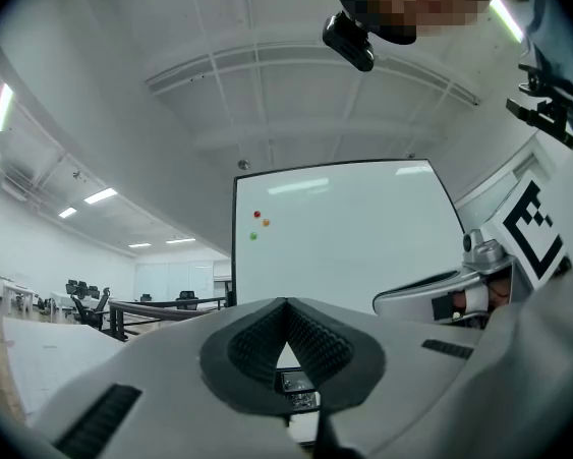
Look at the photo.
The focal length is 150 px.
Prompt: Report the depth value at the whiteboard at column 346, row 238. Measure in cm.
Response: Approx. 60.9 cm

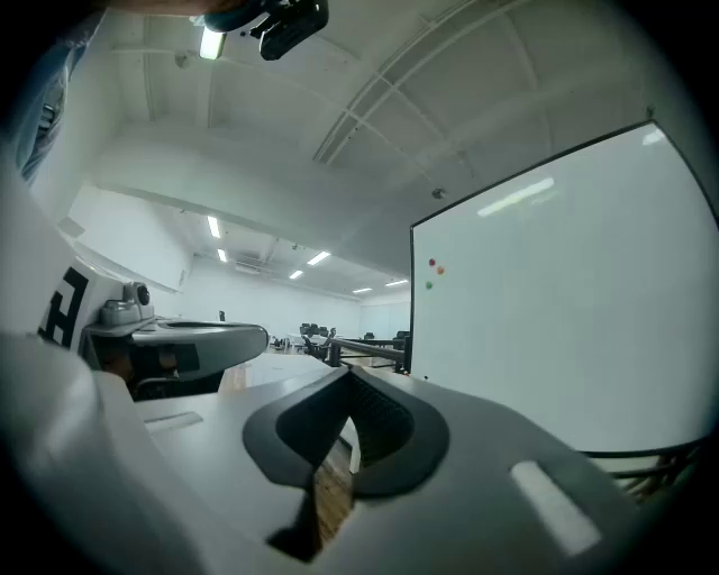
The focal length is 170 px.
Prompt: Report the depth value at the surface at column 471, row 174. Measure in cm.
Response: Approx. 214.1 cm

